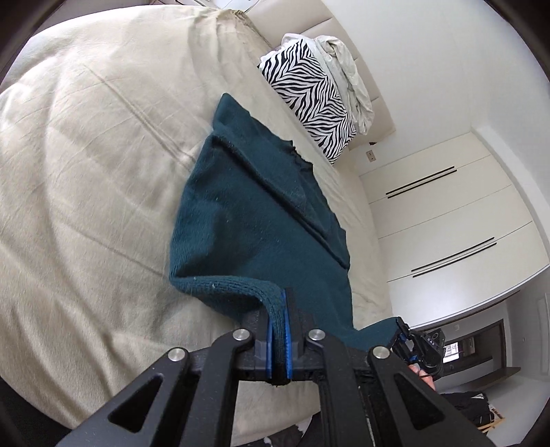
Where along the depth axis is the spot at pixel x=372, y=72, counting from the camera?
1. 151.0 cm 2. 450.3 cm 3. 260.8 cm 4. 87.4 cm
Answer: 1
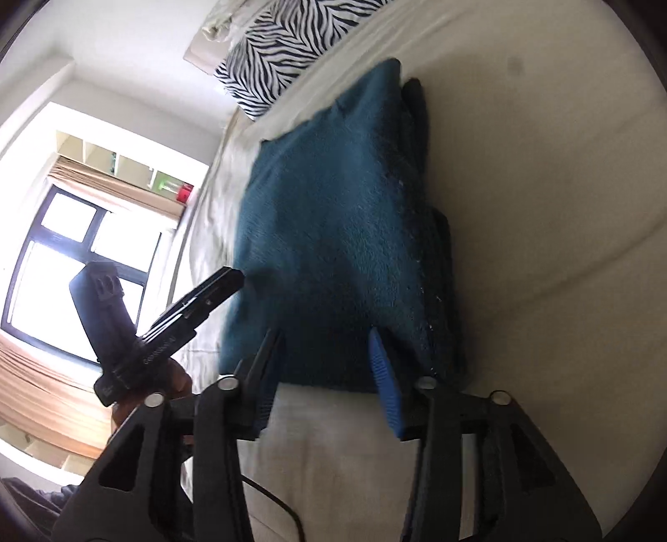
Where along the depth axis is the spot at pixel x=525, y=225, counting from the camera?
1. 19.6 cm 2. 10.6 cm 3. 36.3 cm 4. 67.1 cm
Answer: 2
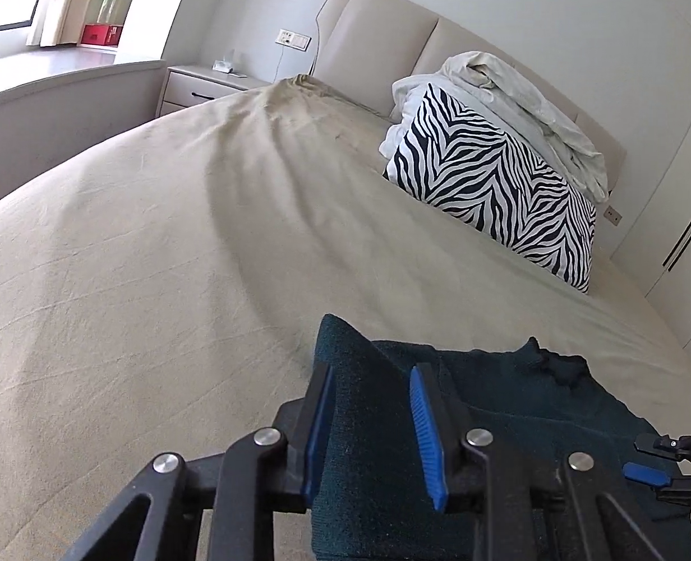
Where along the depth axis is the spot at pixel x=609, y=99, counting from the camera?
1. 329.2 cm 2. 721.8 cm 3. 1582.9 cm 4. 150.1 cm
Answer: 4
